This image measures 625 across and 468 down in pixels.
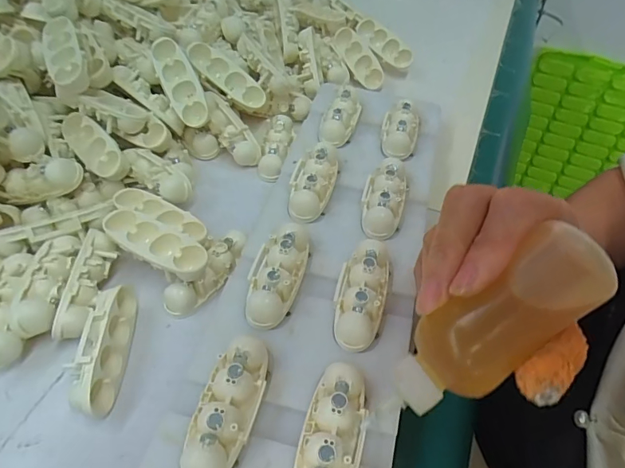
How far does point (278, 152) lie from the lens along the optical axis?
320mm

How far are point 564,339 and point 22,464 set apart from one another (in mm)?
226

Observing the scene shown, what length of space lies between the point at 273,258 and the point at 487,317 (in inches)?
4.63

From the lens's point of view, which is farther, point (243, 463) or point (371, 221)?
point (371, 221)

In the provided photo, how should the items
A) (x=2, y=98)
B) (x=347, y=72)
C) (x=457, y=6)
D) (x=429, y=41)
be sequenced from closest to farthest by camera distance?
(x=2, y=98)
(x=347, y=72)
(x=429, y=41)
(x=457, y=6)

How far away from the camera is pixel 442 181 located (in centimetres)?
31.8

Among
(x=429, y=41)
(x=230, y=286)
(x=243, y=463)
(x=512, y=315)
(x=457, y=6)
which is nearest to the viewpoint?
(x=512, y=315)

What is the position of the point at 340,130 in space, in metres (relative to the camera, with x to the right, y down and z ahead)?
(0.020, -0.072, 0.317)

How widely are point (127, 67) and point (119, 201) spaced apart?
110 mm

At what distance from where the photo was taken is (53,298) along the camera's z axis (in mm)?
230

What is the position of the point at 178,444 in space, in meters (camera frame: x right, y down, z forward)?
(-0.055, 0.087, 0.189)

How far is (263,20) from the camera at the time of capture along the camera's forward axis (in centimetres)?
38.8

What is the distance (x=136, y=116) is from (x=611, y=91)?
103.5cm

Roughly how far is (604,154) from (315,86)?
3.105 feet

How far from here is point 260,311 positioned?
0.223 metres

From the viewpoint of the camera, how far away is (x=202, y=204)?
30.3 cm

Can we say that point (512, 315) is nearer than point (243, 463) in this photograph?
Yes

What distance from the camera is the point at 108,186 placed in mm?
294

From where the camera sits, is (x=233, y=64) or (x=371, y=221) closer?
(x=371, y=221)

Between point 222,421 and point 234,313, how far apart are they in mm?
63

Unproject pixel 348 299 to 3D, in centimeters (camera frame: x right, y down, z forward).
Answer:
(1.8, 3.3, 22.7)

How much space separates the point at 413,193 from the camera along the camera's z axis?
294mm

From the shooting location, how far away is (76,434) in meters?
0.209
